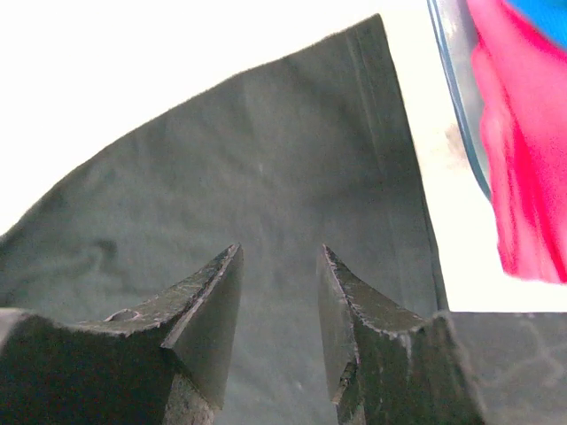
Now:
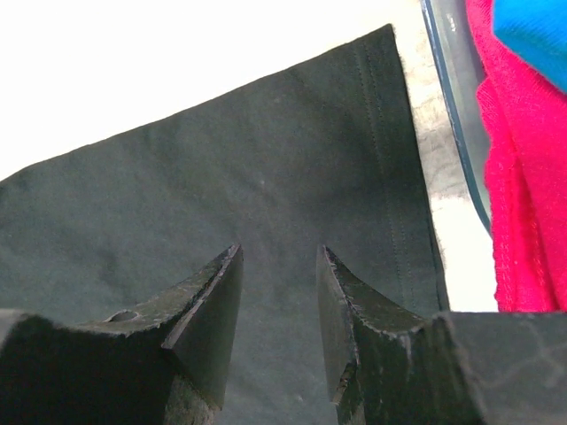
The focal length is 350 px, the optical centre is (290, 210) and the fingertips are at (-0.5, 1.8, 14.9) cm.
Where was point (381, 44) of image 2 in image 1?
[371, 32]
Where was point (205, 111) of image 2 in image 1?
[202, 101]
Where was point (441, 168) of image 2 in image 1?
[435, 151]
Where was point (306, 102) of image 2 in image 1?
[302, 88]
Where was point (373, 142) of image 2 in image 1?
[368, 127]
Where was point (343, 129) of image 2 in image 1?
[339, 116]
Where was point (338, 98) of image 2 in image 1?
[333, 84]
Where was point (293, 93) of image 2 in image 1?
[289, 80]
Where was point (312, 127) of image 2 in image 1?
[308, 114]
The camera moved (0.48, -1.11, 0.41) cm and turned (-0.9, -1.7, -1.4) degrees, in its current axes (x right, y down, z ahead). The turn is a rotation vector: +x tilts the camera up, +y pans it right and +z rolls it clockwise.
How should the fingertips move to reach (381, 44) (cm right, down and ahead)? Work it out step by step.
Same point in image 1: (371, 32)
Lens distortion: small
Without the rotation = (371, 32) rotated by (0.9, 1.7, 1.4) degrees = (387, 26)
Shift in y = 26 - 44 = -18 px
Pixels from centre = 26 - 210 = -184 px
Depth = (focal length × move down - pixels from centre × move ahead) / shift = (350 × (-1.11) - (-184) × 0.41) / (-18) = (-388.5 - (-75.44)) / (-18) = -313.06 / (-18) = 17.4 cm
Right of the camera = (x - centre x) × depth / focal length = (381 - 290) × 17.4 / 350 = 4.5 cm
Down from the camera = (y - centre y) × depth / focal length = (44 - 210) × 17.4 / 350 = -8.3 cm
From the fingertips = (right, down, depth) - fingertips = (4.5, -8.3, 17.4) - (-0.5, 1.8, 14.9) = (5.0, -10.1, 2.5) cm
Is that point where the fingertips would close? no
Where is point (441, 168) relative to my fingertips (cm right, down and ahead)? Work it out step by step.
Same point in image 1: (435, 151)
Lens distortion: small
Without the rotation = (435, 151) rotated by (0.9, 1.7, 1.4) degrees = (449, 148)
Shift in y = 148 - 168 = -20 px
Pixels from centre = 148 - 210 = -62 px
Depth = (focal length × move down - pixels from centre × move ahead) / shift = (350 × (-1.11) - (-62) × 0.41) / (-20) = (-388.5 - (-25.42)) / (-20) = -363.08 / (-20) = 18.2 cm
Right of the camera = (x - centre x) × depth / focal length = (441 - 290) × 18.2 / 350 = 7.9 cm
Down from the camera = (y - centre y) × depth / focal length = (168 - 210) × 18.2 / 350 = -2.2 cm
From the fingertips = (right, down, depth) - fingertips = (7.9, -2.2, 18.2) - (-0.5, 1.8, 14.9) = (8.4, -4.0, 3.3) cm
Is that point where the fingertips would close? no
